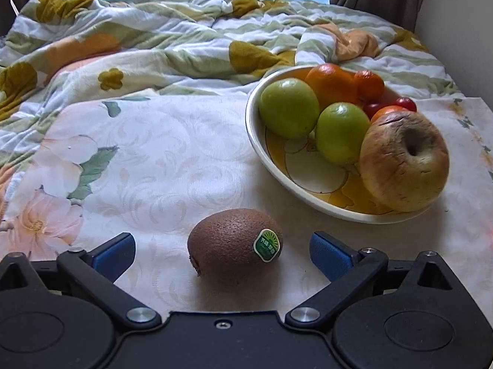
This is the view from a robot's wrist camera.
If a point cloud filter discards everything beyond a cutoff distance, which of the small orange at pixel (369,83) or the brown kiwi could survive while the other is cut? the brown kiwi
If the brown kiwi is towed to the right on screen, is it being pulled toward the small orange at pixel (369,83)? yes
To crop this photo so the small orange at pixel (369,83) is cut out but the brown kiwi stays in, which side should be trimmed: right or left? right
